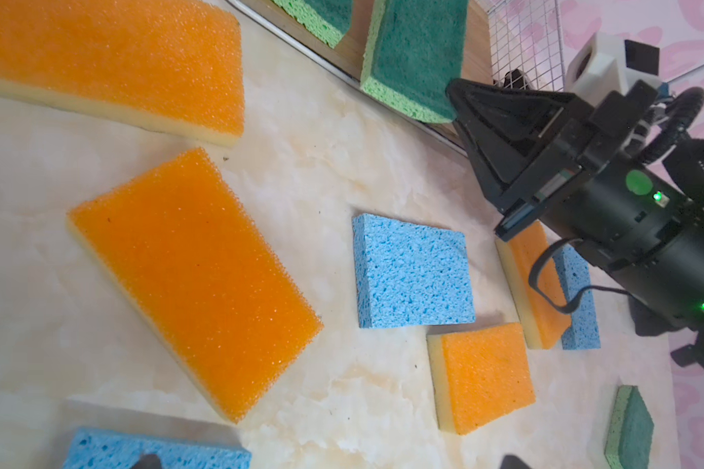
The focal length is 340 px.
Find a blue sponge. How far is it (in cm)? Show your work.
Location: (409, 260)
Edges: (411, 223), (416, 324)
Size in the image = √((416 − 411)² + (324 − 223)²) = 101 px
True size ≈ 7.3 cm
Depth = focal length × true size / size in the image = 340 × 7.3 / 101 = 24.6 cm
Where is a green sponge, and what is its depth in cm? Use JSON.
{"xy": [416, 38], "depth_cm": 23.3}
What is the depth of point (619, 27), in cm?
47.3
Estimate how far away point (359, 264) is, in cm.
24.2
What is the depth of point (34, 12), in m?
0.145
